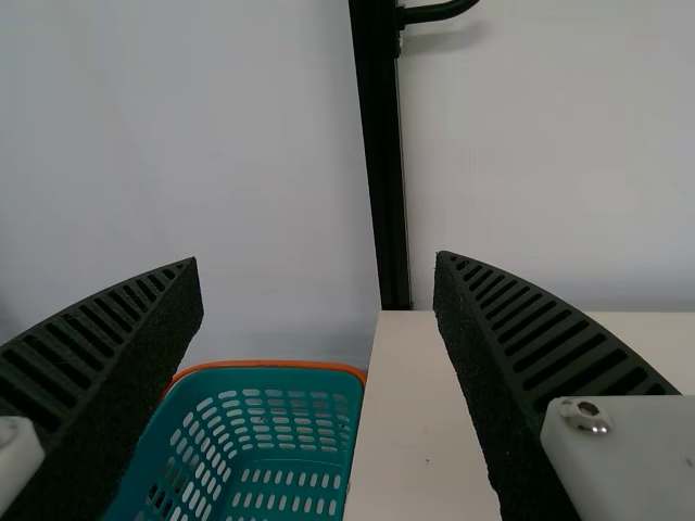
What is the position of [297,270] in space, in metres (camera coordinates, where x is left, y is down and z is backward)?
(0.077, 0.026, -0.650)

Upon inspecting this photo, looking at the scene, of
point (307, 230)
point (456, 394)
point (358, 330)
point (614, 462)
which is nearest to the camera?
point (614, 462)

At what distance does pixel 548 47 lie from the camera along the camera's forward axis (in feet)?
1.48

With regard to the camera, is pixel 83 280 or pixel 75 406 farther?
pixel 83 280

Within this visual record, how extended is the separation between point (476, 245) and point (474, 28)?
0.885 feet

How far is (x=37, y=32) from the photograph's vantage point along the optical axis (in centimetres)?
51.1

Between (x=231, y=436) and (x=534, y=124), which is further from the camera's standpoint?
(x=231, y=436)

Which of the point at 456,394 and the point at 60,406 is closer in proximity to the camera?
the point at 60,406

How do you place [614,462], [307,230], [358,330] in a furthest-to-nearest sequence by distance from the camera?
[358,330], [307,230], [614,462]

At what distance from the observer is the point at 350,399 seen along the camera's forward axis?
57.6cm

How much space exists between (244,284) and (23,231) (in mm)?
382

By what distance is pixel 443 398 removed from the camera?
0.45 metres

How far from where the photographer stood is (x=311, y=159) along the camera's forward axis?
0.55 m

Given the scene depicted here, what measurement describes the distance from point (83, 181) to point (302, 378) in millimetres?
432

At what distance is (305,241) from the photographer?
619 mm

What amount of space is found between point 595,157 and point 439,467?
1.287 ft

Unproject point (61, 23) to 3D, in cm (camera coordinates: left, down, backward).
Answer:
(34.2, -27.6, -50.2)

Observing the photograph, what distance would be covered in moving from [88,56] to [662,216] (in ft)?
2.43

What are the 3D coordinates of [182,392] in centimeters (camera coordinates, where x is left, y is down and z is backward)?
(22.0, 18.5, -56.2)

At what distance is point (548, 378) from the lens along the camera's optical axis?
8.1cm

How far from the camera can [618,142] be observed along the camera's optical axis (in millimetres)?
487

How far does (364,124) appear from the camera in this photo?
1.576ft

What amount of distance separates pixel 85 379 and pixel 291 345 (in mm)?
676
